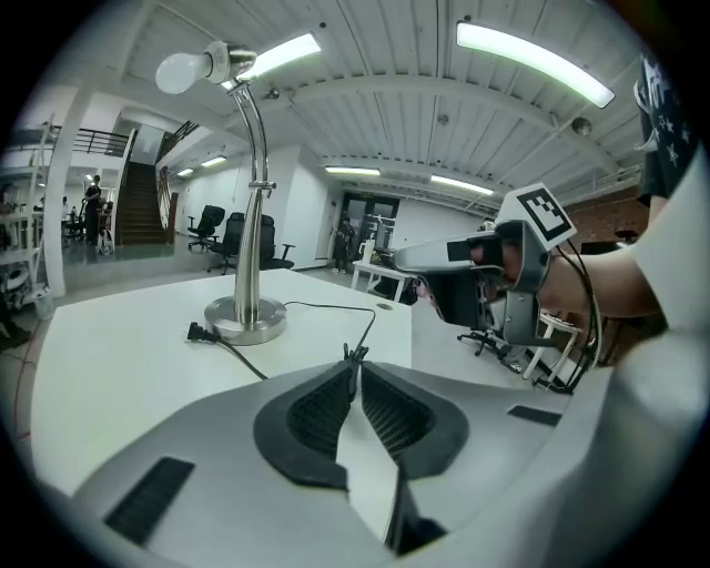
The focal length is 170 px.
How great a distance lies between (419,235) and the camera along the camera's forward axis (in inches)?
200.00

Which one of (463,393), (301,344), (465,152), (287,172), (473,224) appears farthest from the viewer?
(473,224)

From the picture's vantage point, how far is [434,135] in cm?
243.4

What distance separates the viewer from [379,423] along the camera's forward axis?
8.8 cm

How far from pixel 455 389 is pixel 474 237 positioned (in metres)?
0.136

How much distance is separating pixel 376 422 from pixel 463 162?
4688mm

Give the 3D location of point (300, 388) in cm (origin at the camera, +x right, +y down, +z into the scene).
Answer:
(-2.8, 5.2, 7.1)

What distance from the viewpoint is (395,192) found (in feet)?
16.528

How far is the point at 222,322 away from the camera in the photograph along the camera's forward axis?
247 millimetres

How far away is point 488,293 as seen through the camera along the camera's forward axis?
0.159 metres

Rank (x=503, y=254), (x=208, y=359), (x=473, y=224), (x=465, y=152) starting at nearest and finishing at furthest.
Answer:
(x=503, y=254), (x=208, y=359), (x=465, y=152), (x=473, y=224)

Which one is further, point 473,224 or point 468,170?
point 473,224

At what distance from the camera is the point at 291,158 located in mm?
3506

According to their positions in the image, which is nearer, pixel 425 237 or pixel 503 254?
pixel 503 254

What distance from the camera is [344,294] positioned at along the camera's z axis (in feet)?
2.057

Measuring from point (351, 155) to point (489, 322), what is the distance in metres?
5.022

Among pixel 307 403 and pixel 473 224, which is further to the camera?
pixel 473 224

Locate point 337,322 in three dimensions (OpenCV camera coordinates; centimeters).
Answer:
(-4.9, 10.2, 41.3)

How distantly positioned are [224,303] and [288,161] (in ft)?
15.459

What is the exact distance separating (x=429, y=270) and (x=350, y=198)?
6053 millimetres

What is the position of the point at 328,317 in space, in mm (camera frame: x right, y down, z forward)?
(-74, 94, 426)

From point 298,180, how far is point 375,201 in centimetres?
260.9

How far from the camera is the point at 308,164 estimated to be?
3.865 m
